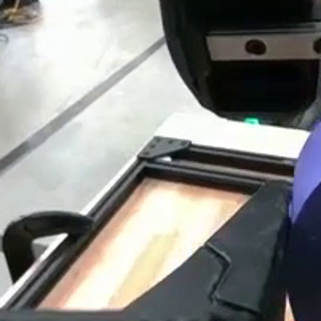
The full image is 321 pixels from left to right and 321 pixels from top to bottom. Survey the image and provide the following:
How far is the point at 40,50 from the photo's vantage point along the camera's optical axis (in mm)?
3956

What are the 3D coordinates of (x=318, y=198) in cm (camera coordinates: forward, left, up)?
(8.2, -2.6, -0.6)

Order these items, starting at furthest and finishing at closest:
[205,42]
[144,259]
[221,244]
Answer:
[144,259], [205,42], [221,244]

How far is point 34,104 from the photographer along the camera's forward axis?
318.7 centimetres

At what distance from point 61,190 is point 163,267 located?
1.768 metres

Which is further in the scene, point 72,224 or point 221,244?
point 72,224

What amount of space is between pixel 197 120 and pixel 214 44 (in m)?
0.852

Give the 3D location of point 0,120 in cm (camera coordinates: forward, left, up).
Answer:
(304.2, 84.0, 22.4)

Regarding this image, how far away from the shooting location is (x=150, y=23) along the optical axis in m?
4.302

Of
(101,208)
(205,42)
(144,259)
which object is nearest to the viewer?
(205,42)

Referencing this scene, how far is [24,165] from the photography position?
2.610m

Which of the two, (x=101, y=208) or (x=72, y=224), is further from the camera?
(x=101, y=208)

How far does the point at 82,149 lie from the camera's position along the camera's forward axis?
2671 millimetres

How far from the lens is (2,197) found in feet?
7.842

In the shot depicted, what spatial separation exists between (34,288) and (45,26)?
4075 mm

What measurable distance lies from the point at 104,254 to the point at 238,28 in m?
0.575

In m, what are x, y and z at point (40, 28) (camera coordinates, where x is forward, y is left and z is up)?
(4.391, 0.935, 1.075)

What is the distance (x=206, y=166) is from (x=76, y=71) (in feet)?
9.397

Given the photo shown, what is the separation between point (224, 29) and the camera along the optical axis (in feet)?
0.480

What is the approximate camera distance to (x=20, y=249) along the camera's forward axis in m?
0.686

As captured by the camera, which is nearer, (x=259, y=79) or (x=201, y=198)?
(x=259, y=79)

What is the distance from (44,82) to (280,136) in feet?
9.019

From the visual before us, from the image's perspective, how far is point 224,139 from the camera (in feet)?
3.006
